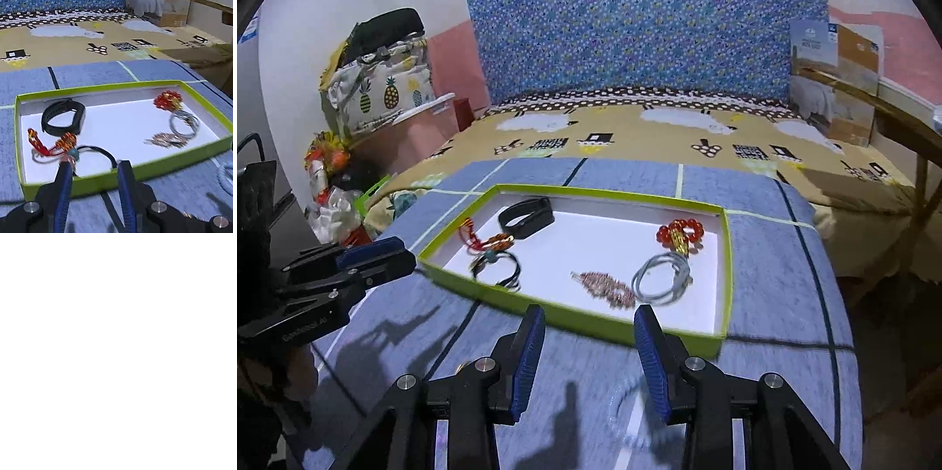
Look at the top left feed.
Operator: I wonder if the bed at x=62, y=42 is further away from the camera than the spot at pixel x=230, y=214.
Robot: Yes
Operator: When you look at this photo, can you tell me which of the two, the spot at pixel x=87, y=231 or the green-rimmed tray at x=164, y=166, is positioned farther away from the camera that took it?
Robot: The green-rimmed tray at x=164, y=166
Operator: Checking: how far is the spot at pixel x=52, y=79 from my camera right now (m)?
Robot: Approx. 0.368 m
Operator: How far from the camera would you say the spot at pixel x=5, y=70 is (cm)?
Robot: Approx. 52.6 cm
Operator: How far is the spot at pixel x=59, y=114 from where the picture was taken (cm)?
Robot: Approx. 28.7 cm
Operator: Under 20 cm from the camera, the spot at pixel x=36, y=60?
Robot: No
